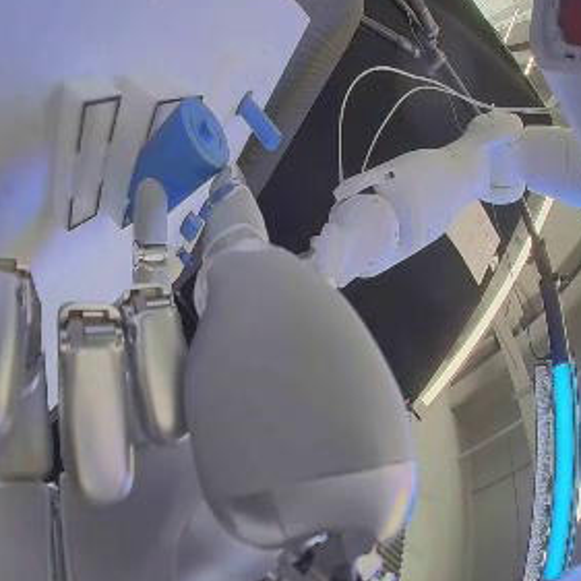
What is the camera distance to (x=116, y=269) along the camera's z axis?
19.6 cm

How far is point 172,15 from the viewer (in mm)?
91

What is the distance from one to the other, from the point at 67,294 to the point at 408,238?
1.271 feet

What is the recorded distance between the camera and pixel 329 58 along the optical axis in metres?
0.483

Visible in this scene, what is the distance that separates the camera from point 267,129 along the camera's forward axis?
0.205 m

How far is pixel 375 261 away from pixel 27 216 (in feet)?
1.149

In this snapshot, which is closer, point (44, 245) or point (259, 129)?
point (44, 245)

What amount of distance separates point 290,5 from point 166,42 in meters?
0.150

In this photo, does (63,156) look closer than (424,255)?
Yes

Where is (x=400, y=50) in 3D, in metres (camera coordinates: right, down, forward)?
(0.311, -0.466, 0.602)

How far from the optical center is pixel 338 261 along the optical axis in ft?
1.111

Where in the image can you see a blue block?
(182, 149)

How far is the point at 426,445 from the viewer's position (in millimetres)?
2224

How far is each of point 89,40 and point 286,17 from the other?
19.3cm

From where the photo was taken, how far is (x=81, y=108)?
6.5 cm

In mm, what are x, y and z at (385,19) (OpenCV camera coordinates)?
(288, -538, 590)

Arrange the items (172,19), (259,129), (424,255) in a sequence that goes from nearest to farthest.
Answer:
(172,19), (259,129), (424,255)

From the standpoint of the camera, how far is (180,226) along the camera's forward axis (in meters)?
0.271
